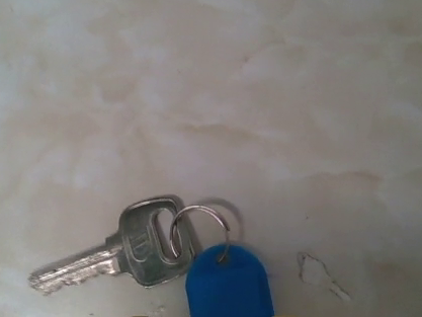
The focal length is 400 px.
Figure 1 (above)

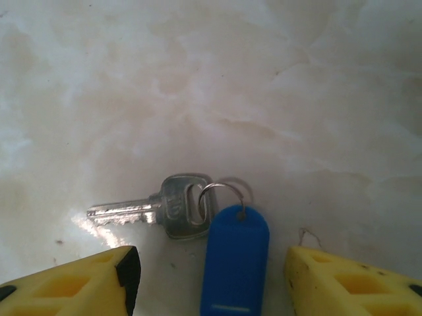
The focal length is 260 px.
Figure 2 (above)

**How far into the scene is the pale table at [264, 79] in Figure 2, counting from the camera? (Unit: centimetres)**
Around 9.9cm.

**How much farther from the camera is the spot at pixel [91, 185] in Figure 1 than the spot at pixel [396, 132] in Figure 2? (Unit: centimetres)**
3.3cm.

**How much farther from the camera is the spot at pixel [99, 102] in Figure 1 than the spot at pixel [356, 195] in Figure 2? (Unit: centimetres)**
3.8cm.

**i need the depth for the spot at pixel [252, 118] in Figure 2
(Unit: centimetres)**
Around 9.9cm.

